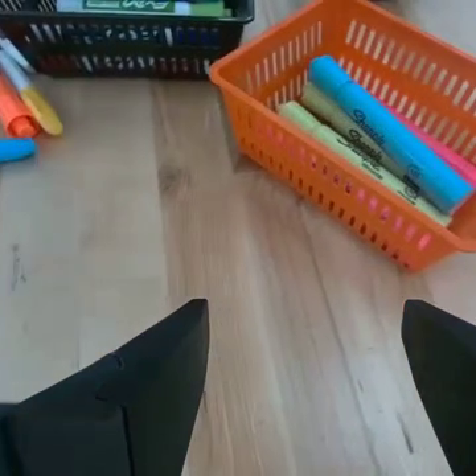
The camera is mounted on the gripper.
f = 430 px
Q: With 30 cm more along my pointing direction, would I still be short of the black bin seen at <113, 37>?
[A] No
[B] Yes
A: A
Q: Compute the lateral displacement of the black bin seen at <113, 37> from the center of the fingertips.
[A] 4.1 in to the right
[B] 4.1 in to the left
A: B
